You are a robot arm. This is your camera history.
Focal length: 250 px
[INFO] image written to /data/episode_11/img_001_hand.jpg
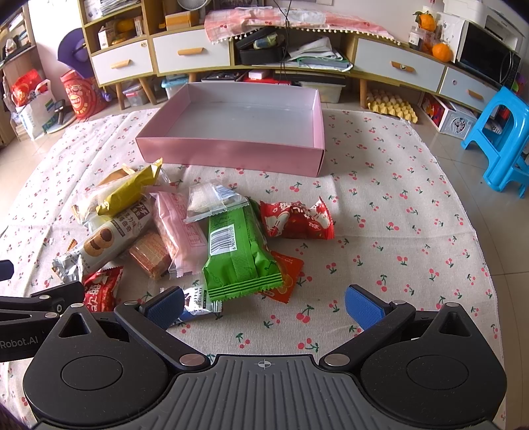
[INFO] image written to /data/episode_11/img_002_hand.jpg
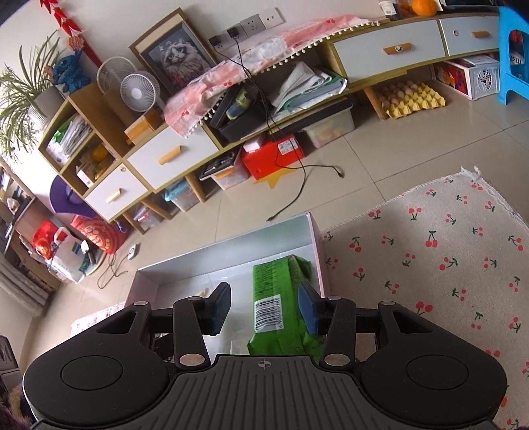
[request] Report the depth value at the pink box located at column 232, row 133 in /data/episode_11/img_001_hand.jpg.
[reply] 14.4 in.
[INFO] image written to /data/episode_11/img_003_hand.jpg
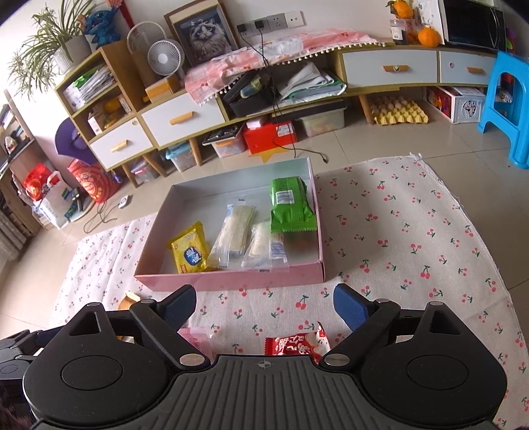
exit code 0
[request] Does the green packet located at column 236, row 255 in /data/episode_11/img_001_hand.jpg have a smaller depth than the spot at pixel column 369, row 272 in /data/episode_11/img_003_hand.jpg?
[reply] Yes.
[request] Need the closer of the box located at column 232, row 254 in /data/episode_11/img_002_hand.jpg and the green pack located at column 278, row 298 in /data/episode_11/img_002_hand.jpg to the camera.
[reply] The green pack.
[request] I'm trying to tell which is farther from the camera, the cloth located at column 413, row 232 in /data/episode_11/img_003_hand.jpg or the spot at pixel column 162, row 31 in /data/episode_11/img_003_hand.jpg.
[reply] The spot at pixel column 162, row 31 in /data/episode_11/img_003_hand.jpg.
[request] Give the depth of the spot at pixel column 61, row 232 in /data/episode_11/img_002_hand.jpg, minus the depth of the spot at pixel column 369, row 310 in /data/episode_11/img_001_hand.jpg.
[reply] 46.0 in.
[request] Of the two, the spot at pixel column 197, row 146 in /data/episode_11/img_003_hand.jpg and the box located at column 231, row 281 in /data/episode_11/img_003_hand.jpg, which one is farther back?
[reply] The spot at pixel column 197, row 146 in /data/episode_11/img_003_hand.jpg.
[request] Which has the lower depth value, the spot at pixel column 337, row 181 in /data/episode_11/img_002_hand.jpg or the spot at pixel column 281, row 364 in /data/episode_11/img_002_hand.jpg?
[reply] The spot at pixel column 281, row 364 in /data/episode_11/img_002_hand.jpg.
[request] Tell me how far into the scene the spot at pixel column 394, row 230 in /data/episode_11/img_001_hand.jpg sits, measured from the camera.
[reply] 10.1 in.
